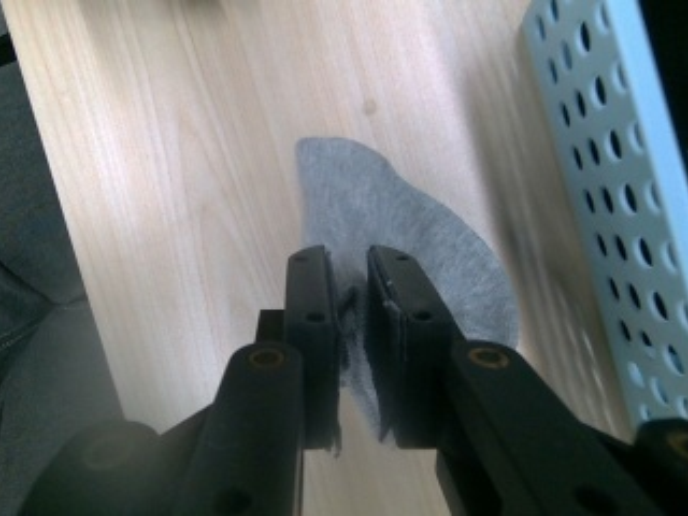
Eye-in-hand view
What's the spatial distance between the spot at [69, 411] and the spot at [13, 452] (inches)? Approx. 1.9 in.
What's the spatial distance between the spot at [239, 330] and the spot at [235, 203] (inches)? Approx. 2.2 in.
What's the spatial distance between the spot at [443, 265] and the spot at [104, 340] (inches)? Approx. 6.4 in.
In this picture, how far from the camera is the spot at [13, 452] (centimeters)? Approx. 30.9 cm.
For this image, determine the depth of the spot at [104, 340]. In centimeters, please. Approx. 21.4 cm.
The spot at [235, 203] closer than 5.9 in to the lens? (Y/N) N.
